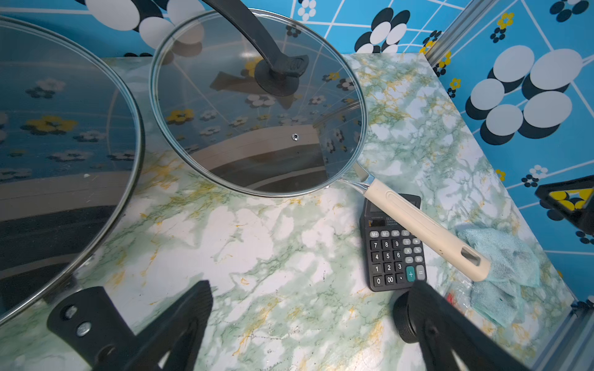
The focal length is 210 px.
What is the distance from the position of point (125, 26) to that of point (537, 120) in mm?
859

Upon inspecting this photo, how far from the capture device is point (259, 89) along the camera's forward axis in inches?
12.48

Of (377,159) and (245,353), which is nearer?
(245,353)

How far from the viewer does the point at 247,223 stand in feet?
1.030

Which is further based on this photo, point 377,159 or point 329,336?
point 377,159

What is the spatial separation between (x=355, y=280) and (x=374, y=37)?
1.734 ft

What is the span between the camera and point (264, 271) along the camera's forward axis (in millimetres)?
297

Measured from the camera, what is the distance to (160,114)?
23.3 centimetres

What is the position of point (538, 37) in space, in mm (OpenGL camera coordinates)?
(523, 290, -465)

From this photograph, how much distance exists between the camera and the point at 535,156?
515 mm

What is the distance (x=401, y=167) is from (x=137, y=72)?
0.522m

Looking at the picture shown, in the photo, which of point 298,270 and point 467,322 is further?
point 298,270

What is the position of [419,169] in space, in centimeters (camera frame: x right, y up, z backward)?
(25.4, 1.2, -47.2)

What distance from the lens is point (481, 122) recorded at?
60.2cm

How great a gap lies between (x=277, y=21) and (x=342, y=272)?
416 mm

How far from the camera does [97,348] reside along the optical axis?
159mm

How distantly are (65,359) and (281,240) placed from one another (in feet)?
0.812

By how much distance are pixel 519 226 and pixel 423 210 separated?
0.295 metres

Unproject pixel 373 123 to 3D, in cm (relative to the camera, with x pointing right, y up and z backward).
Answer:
(15.4, 11.1, -48.0)

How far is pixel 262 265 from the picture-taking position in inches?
11.79

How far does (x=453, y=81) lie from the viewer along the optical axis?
0.647 metres

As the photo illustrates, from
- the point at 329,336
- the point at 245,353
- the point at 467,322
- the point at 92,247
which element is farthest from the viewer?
the point at 329,336

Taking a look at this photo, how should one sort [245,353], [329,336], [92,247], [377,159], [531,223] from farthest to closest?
[531,223], [377,159], [329,336], [245,353], [92,247]
